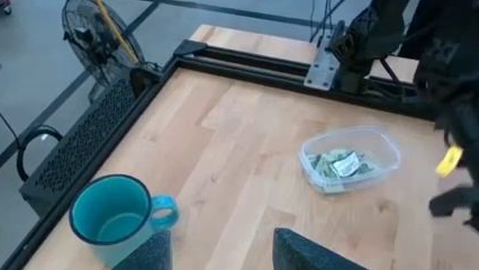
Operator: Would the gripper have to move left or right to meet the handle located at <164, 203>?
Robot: Left
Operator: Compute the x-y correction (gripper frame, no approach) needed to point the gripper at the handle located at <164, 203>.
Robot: 4.1 centimeters left, 15.4 centimeters down
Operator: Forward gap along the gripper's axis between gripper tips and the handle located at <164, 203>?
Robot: 37.0 centimeters
